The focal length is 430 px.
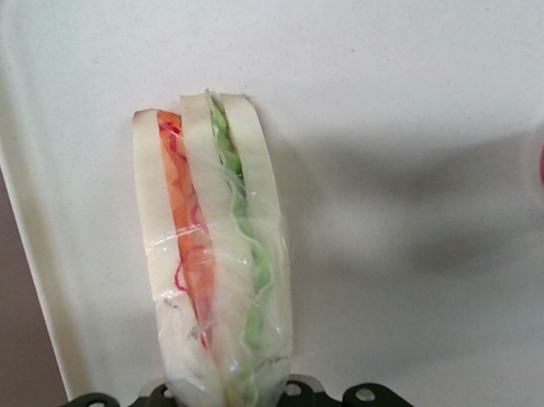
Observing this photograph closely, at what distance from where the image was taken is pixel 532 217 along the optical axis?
18.9cm

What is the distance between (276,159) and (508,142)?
9.8cm

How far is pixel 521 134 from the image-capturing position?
180 millimetres

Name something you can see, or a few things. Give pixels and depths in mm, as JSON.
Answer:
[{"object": "sandwich", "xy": [214, 261], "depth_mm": 127}, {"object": "tray", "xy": [401, 75], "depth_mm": 176}]

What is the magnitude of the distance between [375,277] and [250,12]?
0.128 metres

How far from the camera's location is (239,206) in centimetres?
13.7

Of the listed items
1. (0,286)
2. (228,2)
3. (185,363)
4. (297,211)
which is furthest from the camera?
(0,286)

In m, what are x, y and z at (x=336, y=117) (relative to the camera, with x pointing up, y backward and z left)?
(0.036, -0.181, -0.027)

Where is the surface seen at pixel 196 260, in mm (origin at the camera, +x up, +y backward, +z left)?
(-17, -128, 23)

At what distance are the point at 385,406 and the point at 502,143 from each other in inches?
5.00

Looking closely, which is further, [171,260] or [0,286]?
[0,286]

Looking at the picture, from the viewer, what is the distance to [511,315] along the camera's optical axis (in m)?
0.201

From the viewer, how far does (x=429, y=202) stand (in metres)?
0.189

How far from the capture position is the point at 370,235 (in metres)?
0.194

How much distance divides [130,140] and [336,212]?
97 millimetres

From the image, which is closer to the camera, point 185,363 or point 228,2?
point 185,363

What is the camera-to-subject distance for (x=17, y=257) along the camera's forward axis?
0.681ft

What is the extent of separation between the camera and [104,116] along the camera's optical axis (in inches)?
7.27
